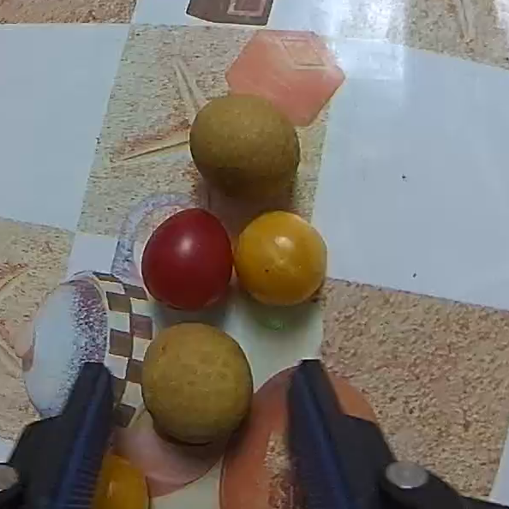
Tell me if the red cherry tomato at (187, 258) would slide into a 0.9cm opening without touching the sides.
Nope

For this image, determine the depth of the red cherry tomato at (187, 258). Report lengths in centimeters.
11.9

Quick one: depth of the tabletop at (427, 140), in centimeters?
12.7

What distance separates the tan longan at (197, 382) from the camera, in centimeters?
11.0

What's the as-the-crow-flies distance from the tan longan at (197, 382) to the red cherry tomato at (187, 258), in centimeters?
2.8

